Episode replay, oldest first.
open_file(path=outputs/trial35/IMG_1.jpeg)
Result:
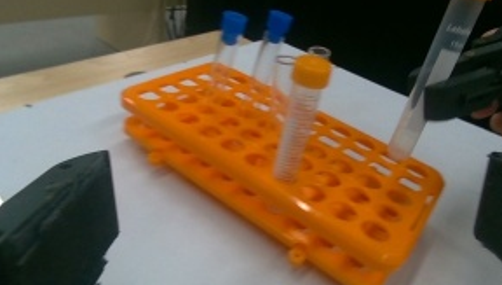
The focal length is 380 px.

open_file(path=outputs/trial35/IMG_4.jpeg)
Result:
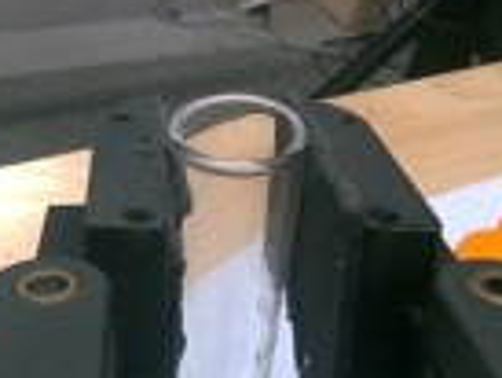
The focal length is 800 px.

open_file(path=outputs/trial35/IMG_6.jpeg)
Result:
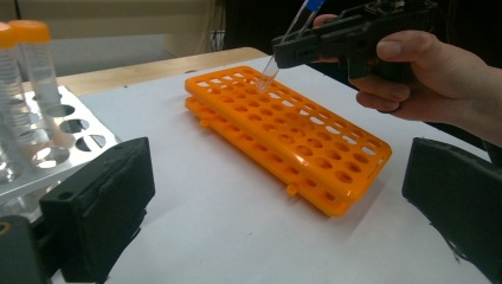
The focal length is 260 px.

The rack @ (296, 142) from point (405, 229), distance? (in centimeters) 14.9
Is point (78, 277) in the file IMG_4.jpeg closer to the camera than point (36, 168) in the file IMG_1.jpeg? Yes.
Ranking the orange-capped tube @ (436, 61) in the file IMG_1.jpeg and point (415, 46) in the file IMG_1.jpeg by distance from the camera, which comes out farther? point (415, 46) in the file IMG_1.jpeg
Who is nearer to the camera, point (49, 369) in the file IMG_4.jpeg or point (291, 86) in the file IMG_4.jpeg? point (49, 369) in the file IMG_4.jpeg
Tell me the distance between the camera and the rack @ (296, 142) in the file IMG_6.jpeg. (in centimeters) 26.8
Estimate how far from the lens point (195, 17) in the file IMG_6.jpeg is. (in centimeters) 173.4
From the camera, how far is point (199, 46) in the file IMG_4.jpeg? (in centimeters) 180.4
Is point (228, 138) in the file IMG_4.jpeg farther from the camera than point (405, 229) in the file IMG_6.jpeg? No.
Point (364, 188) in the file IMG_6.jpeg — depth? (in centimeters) 23.7
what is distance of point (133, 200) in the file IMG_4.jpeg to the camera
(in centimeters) 8.5
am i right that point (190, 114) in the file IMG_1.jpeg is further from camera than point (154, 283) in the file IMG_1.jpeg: Yes.
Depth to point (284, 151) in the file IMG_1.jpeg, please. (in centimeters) 23.5
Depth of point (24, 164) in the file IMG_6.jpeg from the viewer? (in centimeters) 14.9
